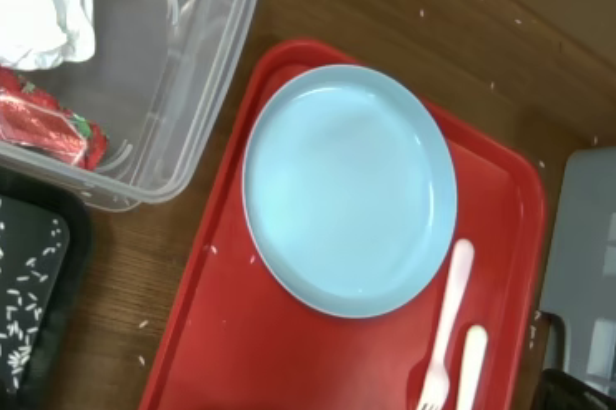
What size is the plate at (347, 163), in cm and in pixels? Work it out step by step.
True span ≈ 18.3 cm
Opposite edges: (349, 67), (349, 316)
Span in pixels = 316 − 67 = 249 px
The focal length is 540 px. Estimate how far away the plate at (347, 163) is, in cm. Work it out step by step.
Distance from the camera = focal length × true span ÷ span in pixels = 540 × 18.3 ÷ 249 = 39.7 cm
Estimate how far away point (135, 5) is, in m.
0.355
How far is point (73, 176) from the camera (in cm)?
27.4
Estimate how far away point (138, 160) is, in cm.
34.7
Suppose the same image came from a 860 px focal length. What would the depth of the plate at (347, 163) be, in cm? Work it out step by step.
Distance from the camera = focal length × true span ÷ span in pixels = 860 × 18.3 ÷ 249 = 63.2 cm
